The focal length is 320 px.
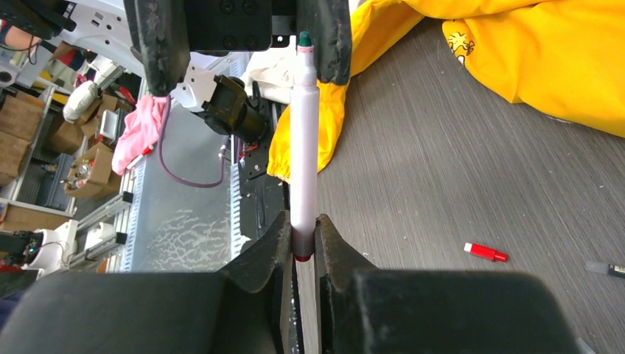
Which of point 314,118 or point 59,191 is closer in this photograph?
point 314,118

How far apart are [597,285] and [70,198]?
4092 millimetres

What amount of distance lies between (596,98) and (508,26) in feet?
0.463

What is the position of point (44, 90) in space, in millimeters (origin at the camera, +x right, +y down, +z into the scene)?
(-3204, -1099, 3824)

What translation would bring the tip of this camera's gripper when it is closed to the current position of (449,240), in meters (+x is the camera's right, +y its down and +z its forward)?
(0.169, 0.051, 0.223)

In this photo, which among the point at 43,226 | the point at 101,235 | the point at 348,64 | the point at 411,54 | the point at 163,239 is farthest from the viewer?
the point at 43,226

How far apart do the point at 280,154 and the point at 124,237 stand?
1.694ft

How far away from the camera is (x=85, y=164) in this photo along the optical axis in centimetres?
278.5

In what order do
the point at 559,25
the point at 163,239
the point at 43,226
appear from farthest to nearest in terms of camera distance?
1. the point at 43,226
2. the point at 163,239
3. the point at 559,25

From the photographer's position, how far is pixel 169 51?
7.8 cm

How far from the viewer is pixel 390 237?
1.363ft

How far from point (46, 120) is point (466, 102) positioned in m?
4.536

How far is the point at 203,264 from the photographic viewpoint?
603mm

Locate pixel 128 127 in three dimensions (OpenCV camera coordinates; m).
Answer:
(-0.558, -0.164, 0.982)

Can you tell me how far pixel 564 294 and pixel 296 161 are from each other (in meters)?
0.328

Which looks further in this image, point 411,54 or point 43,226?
point 43,226

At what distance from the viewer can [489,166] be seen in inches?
14.73

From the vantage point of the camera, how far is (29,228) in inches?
116.10

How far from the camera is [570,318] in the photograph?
11.45 inches

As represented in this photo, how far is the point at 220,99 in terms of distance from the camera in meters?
0.519

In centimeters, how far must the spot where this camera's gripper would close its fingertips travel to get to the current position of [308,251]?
2.3

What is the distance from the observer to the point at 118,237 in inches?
31.18

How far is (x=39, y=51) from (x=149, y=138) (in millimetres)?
295

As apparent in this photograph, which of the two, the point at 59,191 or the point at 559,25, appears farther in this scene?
the point at 59,191

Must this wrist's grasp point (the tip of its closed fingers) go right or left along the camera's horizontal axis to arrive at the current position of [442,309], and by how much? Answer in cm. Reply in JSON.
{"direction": "right", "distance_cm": 1.6}

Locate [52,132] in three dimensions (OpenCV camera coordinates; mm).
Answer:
(-2907, -551, 3580)

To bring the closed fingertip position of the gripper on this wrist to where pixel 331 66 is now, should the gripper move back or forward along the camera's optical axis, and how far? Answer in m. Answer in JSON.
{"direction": "back", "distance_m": 0.062}
